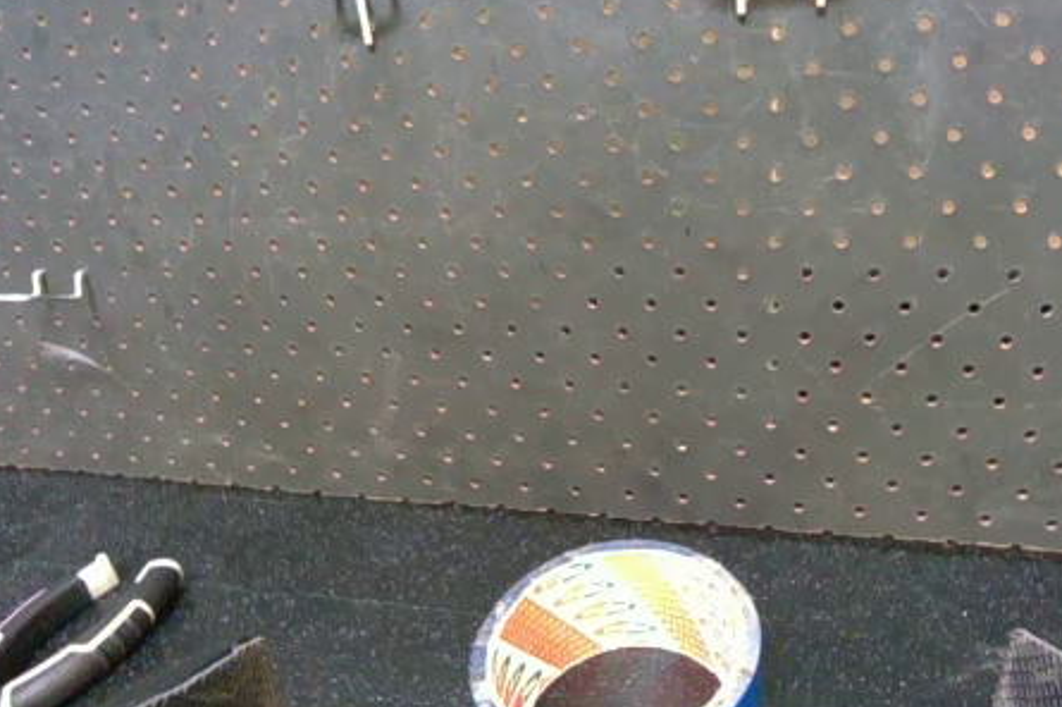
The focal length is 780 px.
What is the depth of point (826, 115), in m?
0.28
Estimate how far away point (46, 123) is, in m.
0.37
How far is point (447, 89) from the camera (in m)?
0.32
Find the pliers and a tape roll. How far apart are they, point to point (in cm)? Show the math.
Pliers: at (3, 696), depth ~ 28.5 cm
Tape roll: at (633, 600), depth ~ 28.3 cm
Offset across the image ~ 23.4 cm
Depth offset = 28.5 - 28.3 = 0.2 cm
Straight-line distance = sqrt(offset across the image**2 + depth offset**2) = sqrt(23.4**2 + 0.2**2) = 23.4 cm
